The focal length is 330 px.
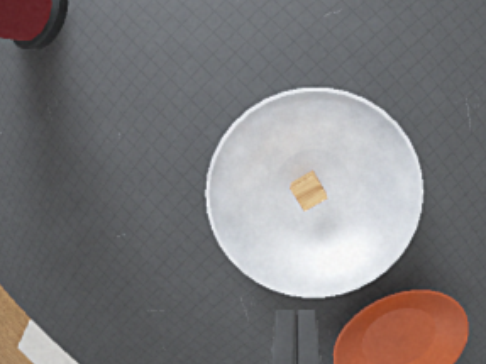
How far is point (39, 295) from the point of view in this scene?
433 mm

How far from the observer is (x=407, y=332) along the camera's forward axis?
0.345 meters

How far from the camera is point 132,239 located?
37.7 cm

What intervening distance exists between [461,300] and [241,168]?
31.2cm

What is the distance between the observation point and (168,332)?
403mm

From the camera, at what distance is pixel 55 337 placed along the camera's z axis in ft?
1.482

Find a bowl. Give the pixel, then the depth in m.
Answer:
(346,168), 0.315 m

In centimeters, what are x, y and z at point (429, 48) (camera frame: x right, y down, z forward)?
(18.0, -13.9, 27.7)

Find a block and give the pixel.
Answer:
(308, 190)

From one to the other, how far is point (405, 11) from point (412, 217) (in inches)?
8.11

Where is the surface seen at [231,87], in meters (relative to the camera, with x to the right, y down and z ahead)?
(-0.013, -0.093, 0.320)

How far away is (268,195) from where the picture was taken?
33.3cm

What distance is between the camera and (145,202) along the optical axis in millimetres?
364

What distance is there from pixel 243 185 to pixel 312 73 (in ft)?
0.419

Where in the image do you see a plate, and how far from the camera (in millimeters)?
[400, 342], 350 millimeters

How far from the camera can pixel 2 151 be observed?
387mm
